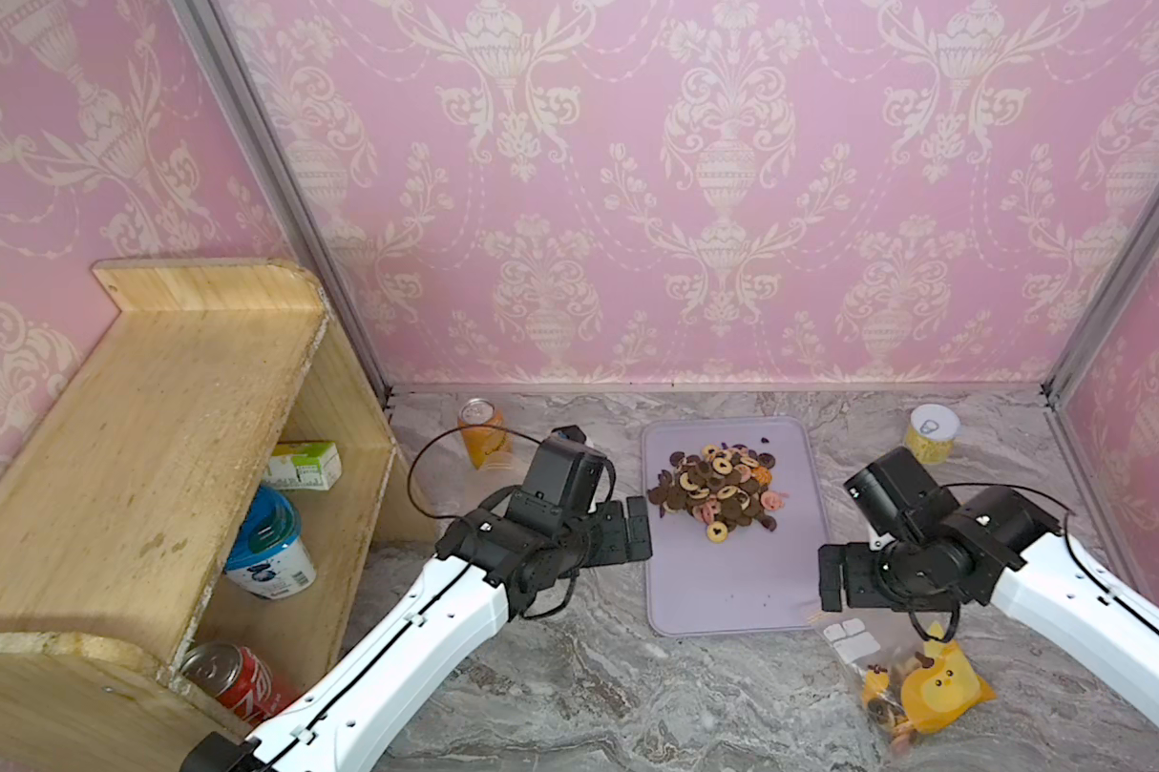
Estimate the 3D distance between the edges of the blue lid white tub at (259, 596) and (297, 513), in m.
0.10
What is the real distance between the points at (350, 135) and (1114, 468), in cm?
121.2
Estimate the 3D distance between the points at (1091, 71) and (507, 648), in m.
1.02
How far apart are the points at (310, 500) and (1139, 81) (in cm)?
111.2
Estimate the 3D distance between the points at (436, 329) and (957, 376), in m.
0.90
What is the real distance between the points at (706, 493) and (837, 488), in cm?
20.9
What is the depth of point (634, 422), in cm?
118.9
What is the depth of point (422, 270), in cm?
108.2
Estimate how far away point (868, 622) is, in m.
0.91
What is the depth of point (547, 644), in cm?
93.7
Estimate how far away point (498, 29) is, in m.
0.82
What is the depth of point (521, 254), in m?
1.06
